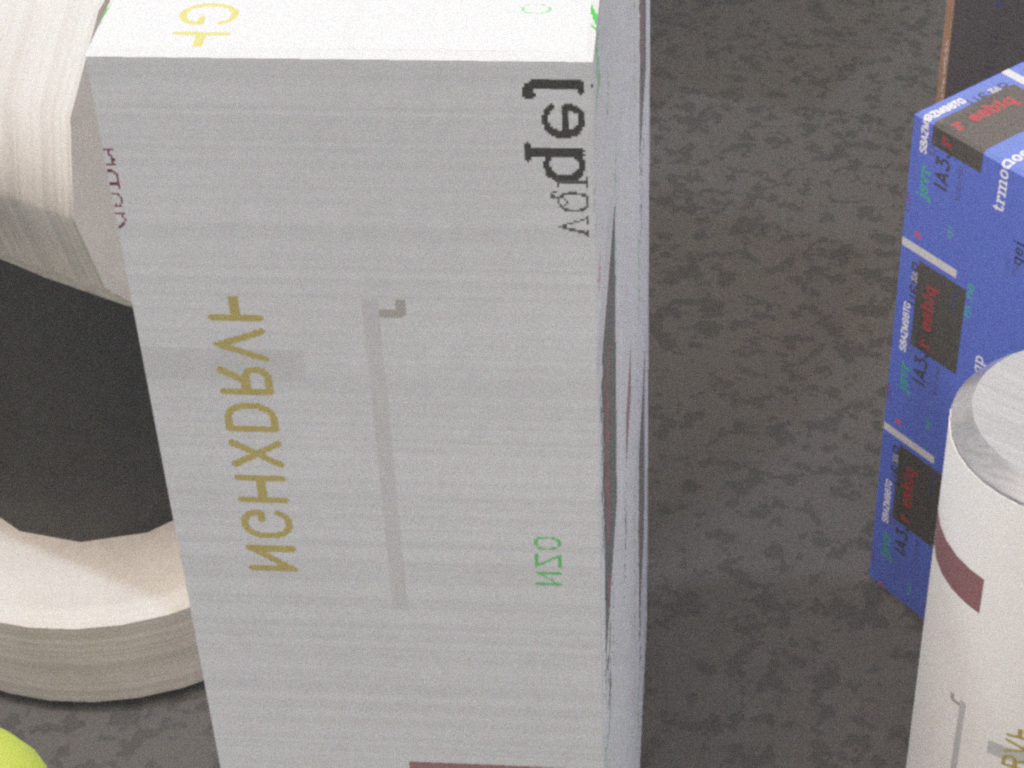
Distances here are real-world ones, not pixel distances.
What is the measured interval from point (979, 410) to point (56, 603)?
23.9cm

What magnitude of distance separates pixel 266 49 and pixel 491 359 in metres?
0.05

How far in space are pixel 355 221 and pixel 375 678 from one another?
0.08 m

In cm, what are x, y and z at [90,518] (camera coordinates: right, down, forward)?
(-10.8, 3.5, 54.2)

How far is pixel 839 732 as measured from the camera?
1.750ft

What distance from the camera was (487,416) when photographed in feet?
0.86

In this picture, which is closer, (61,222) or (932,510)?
(61,222)

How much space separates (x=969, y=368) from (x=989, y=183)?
0.05m

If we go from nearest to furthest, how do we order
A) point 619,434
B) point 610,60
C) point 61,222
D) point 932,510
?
point 610,60, point 619,434, point 61,222, point 932,510

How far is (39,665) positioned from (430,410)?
306mm

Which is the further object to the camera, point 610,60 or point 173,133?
point 610,60

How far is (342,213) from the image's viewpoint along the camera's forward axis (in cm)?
24.3

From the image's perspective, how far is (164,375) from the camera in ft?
0.86

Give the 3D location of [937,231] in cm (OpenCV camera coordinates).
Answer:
(9.9, -3.6, 49.1)

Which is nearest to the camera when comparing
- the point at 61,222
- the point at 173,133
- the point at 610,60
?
the point at 173,133

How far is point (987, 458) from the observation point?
413 millimetres

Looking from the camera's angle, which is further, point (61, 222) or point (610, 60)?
point (61, 222)

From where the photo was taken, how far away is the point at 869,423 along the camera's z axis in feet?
2.05

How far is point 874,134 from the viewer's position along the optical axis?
74.5 centimetres

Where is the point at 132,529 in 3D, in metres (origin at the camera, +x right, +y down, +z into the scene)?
(-0.098, 0.038, 0.547)

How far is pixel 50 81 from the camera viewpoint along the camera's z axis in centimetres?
43.4

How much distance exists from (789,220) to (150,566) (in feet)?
0.89

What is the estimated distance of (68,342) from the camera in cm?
50.7
